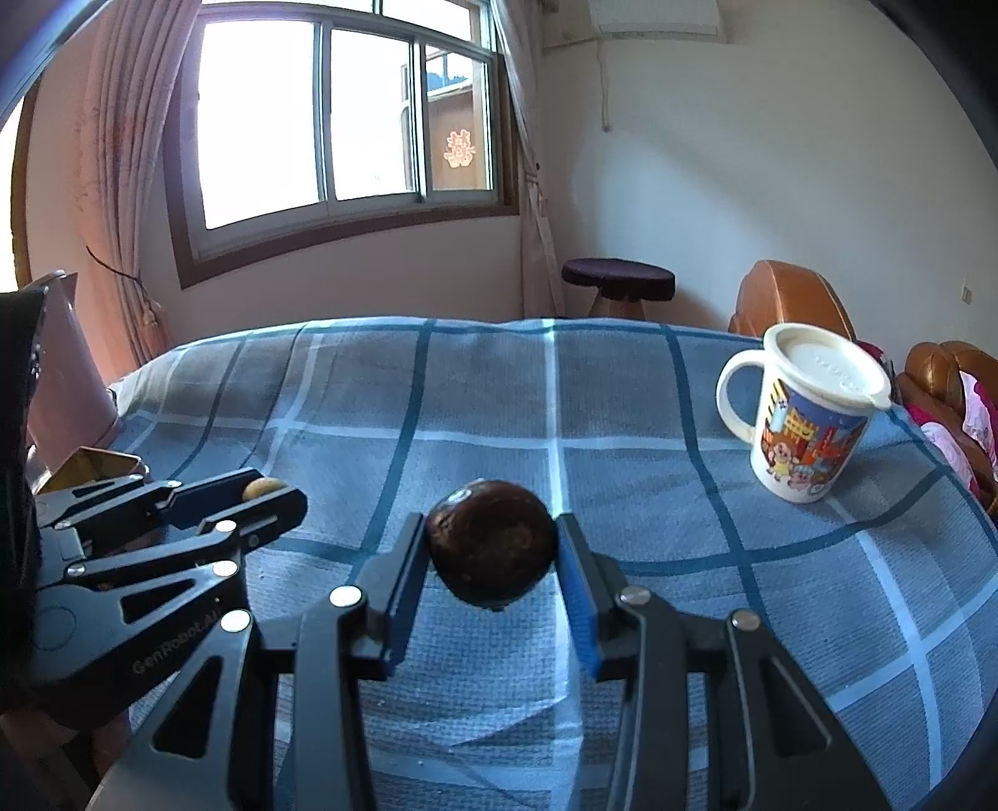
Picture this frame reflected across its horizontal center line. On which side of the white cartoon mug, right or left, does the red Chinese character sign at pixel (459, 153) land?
Left.
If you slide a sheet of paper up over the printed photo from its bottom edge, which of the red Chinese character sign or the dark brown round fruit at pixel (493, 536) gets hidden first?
The dark brown round fruit.
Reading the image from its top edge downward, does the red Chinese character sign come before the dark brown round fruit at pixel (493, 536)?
Yes.
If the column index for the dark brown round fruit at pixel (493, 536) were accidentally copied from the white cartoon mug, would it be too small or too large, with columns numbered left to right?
Too large.
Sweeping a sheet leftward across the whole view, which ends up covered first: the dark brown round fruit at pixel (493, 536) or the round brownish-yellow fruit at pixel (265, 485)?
The dark brown round fruit.
